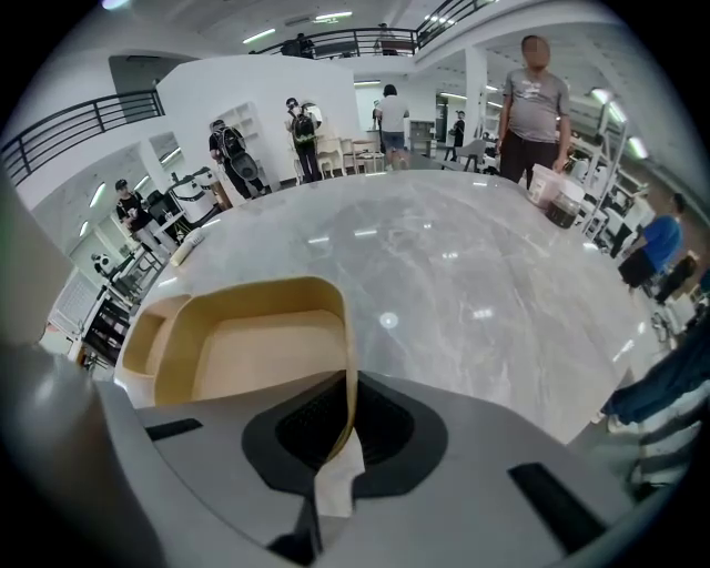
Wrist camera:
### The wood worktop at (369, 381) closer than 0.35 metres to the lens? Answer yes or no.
I don't see the wood worktop anywhere in the frame.

### Where in the image can you see the grey marble worktop?
(477, 279)

### How far into the scene is the spot at (280, 162), counting from the camera? A rough figure will do.
2.7 metres

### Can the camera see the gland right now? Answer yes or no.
no

